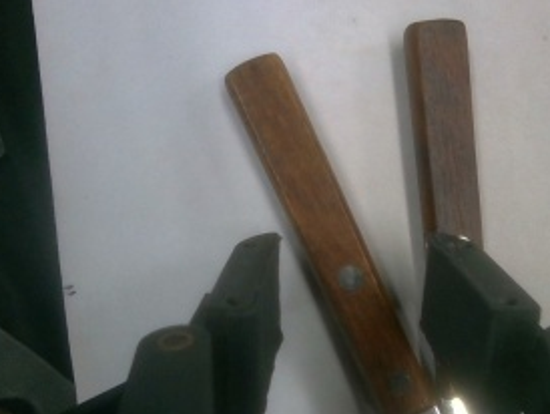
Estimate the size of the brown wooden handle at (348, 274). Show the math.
Physical span ≈ 9.7 cm
Edge pixels: (248, 60), (414, 413)
Apparent span = sqrt((414 - 248)^2 + (413 - 60)^2) = 390 px
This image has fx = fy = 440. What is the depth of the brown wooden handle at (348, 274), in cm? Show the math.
Distance from the camera = focal length * physical span / apparent span = 440 * 9.7 / 390 = 10.9 cm
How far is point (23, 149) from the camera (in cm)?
17.1
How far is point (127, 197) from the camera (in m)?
0.12
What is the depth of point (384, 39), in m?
0.12
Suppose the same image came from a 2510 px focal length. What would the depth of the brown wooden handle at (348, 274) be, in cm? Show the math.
Distance from the camera = focal length * physical span / apparent span = 2510 * 9.7 / 390 = 62.4 cm
